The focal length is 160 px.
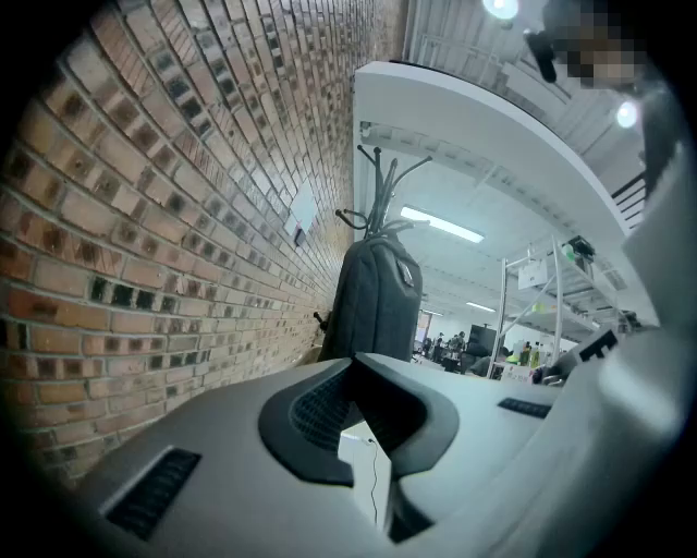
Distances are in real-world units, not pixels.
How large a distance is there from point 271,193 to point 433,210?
2402 mm

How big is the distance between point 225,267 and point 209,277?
0.07 m

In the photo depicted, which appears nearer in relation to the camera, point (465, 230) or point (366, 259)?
point (366, 259)

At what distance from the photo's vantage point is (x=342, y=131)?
0.94 m

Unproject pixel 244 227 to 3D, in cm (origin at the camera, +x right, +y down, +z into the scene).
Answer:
(-37.0, -18.3, 51.5)

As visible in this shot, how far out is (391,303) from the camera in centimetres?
31.4

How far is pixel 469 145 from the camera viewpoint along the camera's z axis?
1.11 m

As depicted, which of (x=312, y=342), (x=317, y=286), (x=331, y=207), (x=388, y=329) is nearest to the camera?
(x=388, y=329)

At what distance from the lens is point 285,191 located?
0.67 m

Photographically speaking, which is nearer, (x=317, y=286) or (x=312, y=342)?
(x=317, y=286)

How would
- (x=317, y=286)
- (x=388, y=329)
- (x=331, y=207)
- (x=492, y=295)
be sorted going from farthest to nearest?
(x=492, y=295) → (x=317, y=286) → (x=331, y=207) → (x=388, y=329)

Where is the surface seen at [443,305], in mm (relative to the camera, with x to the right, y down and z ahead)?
(2890, 823, 4577)

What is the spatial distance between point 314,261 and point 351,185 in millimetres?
962

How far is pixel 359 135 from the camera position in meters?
1.31

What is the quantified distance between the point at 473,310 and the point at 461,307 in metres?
0.44

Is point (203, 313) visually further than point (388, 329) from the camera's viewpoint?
Yes

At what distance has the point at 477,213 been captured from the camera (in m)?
1.89

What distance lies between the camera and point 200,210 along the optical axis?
0.33 meters

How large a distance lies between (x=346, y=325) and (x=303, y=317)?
133.7 cm

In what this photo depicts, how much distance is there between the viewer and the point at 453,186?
5.567ft

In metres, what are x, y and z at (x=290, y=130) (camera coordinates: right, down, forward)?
(-0.236, -0.602, 0.512)

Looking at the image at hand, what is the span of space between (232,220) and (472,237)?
243.8 cm

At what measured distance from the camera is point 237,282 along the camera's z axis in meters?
0.56
